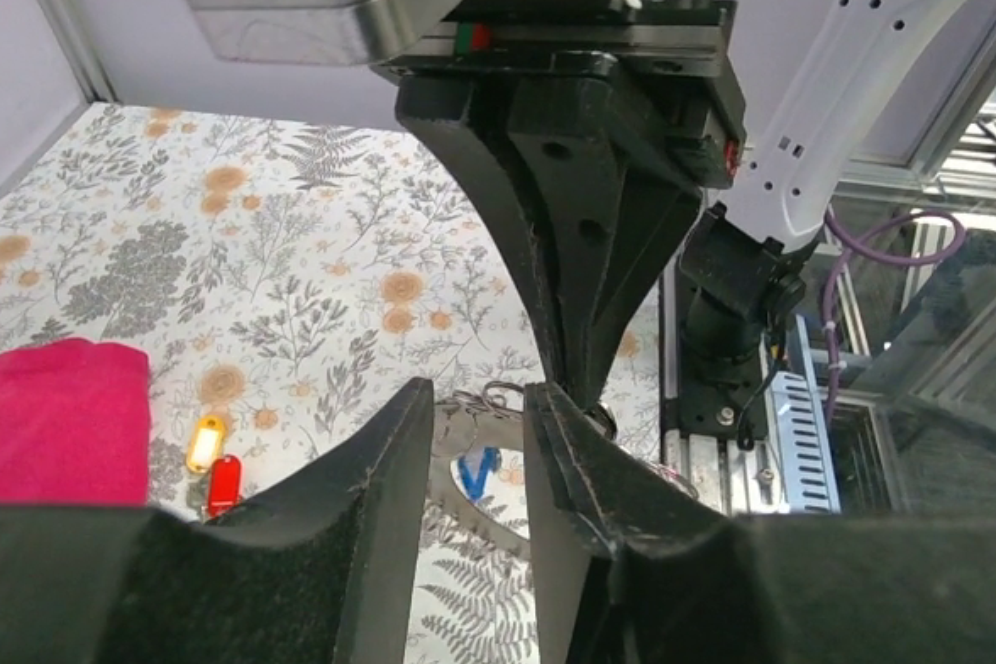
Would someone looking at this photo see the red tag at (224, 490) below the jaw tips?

Yes.

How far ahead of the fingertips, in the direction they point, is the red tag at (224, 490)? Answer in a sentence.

The fingertips would draw level with the red tag at (224, 490) after a forward move of 5.1 inches.

